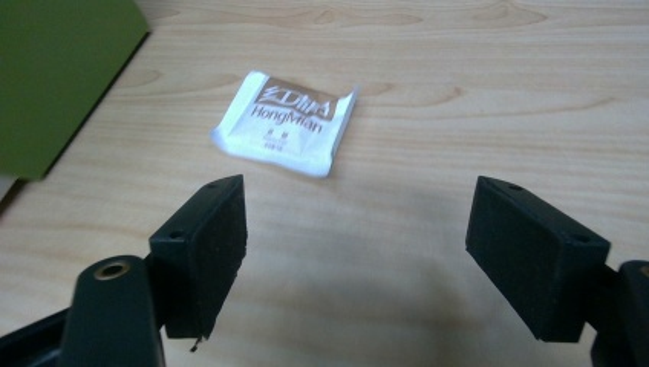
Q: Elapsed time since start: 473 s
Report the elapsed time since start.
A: 473 s
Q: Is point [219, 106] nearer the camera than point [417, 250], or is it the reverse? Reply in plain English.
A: Point [417, 250] is closest.
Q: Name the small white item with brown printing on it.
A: A small packet
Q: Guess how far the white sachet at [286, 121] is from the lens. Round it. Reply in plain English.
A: It's roughly 6 in from the lens.
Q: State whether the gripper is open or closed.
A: Open
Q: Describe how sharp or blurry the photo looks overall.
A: Somewhat soft and blurry
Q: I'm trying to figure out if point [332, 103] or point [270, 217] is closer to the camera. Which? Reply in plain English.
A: That's point [270, 217].
